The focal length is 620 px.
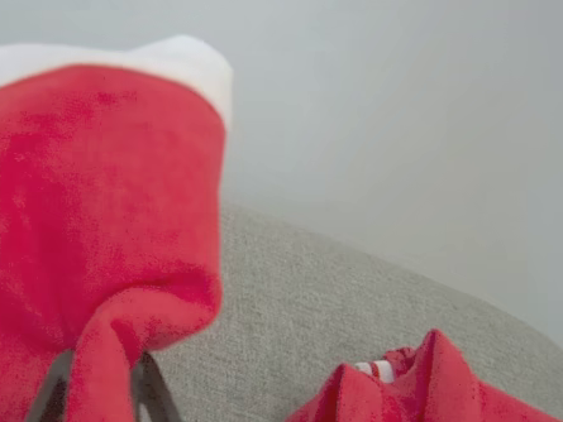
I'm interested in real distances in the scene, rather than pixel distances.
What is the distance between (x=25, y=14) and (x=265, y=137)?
164 millimetres

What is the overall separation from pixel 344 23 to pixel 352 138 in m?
0.075

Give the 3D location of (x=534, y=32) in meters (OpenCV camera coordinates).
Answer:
(0.131, -0.094, 0.394)

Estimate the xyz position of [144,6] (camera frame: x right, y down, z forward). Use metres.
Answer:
(-0.077, -0.114, 0.359)

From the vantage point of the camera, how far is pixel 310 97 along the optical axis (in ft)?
1.333

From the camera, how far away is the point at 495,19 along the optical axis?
1.270 feet

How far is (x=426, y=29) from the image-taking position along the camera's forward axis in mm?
387

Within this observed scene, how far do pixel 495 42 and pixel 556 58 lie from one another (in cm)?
3.7

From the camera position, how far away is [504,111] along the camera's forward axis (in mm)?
424

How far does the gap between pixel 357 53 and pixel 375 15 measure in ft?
0.072

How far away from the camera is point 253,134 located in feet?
1.373

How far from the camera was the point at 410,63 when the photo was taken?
39.8 centimetres

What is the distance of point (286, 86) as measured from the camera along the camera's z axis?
39.9 cm

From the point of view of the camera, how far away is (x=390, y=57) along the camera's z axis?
395mm

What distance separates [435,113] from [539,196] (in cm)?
10.1

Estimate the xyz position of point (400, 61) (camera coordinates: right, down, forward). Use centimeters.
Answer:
(6.4, -8.3, 39.7)

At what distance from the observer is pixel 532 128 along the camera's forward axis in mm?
433
